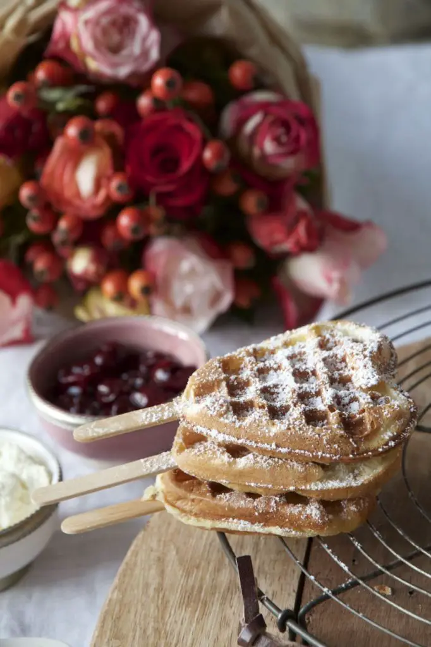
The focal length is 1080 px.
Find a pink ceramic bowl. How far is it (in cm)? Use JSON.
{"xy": [84, 346], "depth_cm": 63.4}
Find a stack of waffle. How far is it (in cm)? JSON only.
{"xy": [290, 433], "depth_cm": 44.6}
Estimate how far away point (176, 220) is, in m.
0.671
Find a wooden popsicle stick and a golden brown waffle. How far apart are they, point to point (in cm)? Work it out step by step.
Wooden popsicle stick: at (104, 479), depth ≈ 46.4 cm
Golden brown waffle: at (305, 395), depth ≈ 47.2 cm
Gap in the image plane ≈ 9.4 cm
Depth gap = 47.2 - 46.4 = 0.8 cm
Straight-line distance = √(gap in the image plane² + depth gap²) = √(9.4² + 0.8²) = 9.4 cm
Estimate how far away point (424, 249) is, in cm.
79.0
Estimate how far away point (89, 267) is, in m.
0.664
